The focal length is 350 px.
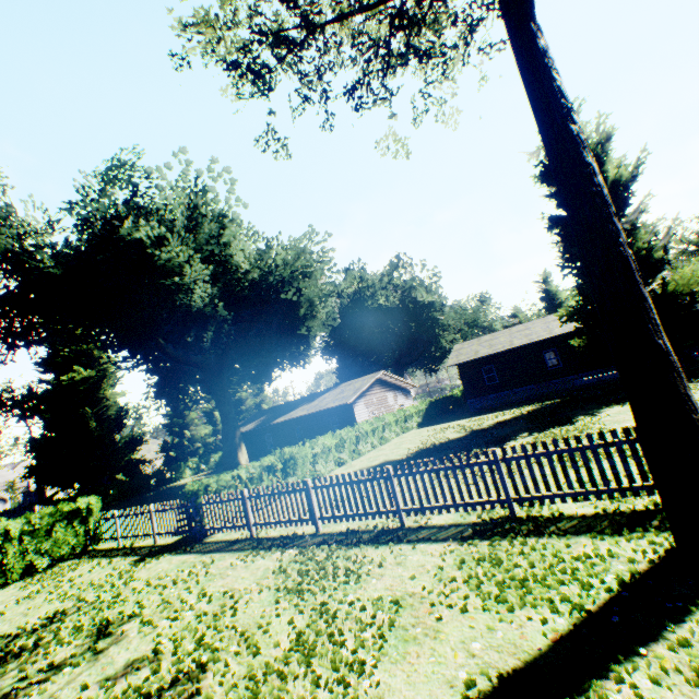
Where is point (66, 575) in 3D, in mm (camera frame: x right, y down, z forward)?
(-9421, 7497, 11617)

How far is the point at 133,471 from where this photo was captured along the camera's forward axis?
42.2 meters

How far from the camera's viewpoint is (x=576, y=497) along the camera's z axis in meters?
6.68

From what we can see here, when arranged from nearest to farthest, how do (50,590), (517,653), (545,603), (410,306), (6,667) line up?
(517,653) → (545,603) → (6,667) → (50,590) → (410,306)

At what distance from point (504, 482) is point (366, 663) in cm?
440

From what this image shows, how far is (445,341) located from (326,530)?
139 feet

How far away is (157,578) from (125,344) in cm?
1886

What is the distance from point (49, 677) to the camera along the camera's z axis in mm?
5574

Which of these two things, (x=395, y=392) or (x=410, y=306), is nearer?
(x=395, y=392)

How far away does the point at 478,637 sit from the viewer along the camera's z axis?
4105mm

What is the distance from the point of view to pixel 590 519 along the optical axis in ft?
20.4

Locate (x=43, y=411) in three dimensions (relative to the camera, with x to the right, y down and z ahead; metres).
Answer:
(-36.05, 7.26, 41.12)

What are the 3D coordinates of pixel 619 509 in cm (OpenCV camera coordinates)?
(477, 283, 617)

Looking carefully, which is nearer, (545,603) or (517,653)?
(517,653)

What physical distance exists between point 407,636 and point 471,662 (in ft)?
3.01

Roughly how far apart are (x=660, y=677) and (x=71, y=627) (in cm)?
1010

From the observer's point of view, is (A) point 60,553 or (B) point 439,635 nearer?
(B) point 439,635

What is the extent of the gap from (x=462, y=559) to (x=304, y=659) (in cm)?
286

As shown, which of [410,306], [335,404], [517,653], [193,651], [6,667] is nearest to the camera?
[517,653]

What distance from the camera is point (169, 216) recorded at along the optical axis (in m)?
27.5

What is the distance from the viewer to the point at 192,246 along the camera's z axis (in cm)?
2327

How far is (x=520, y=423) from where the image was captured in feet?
60.8

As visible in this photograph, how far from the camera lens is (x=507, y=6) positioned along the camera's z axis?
20.7 feet
